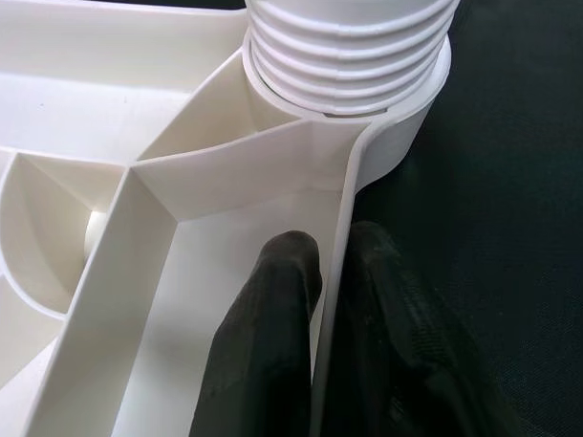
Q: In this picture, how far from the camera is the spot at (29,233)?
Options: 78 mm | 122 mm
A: 122 mm
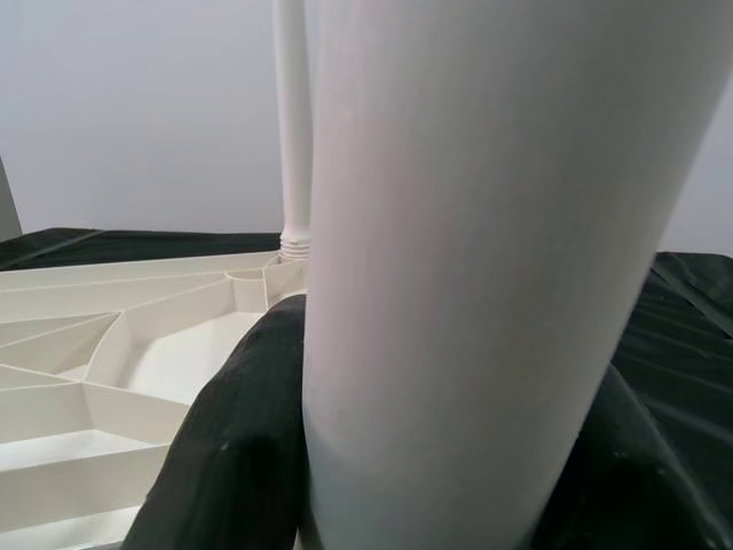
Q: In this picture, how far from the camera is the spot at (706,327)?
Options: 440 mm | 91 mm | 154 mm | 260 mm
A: 440 mm
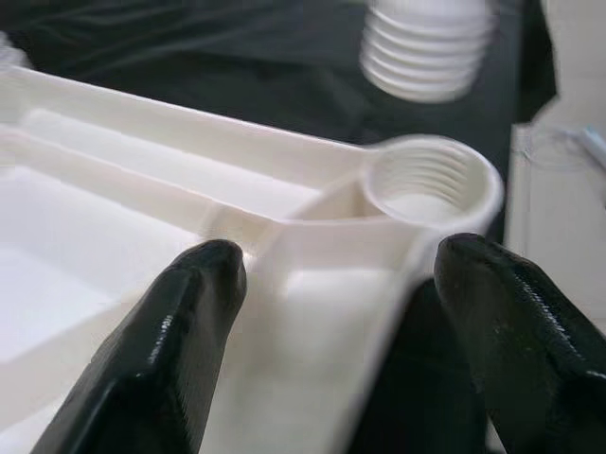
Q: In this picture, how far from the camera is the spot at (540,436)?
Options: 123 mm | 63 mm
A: 63 mm
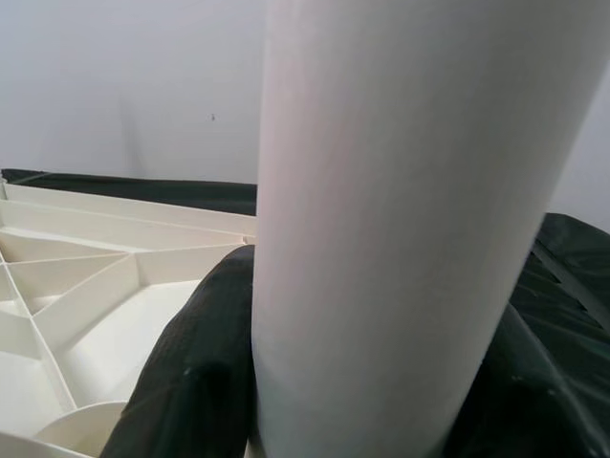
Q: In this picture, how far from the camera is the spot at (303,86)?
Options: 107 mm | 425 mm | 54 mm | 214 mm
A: 54 mm
